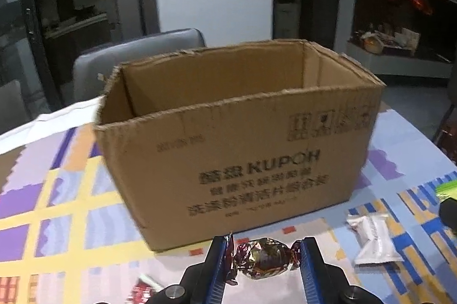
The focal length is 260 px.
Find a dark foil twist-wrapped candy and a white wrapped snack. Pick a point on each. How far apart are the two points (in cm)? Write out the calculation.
Dark foil twist-wrapped candy: at (267, 258), depth ≈ 11.6 cm
White wrapped snack: at (374, 239), depth ≈ 23.0 cm
Offset in the image plane ≈ 10.8 cm
Depth offset = 23.0 - 11.6 = 11.4 cm
Total distance = sqrt(offset in the image plane^2 + depth offset^2) = sqrt(10.8^2 + 11.4^2) = 15.7 cm
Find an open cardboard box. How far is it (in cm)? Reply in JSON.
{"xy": [237, 146], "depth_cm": 18.4}
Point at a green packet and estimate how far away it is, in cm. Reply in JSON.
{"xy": [452, 193], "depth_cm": 14.1}
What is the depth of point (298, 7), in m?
2.904
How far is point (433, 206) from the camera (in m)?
0.293
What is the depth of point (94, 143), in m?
0.387
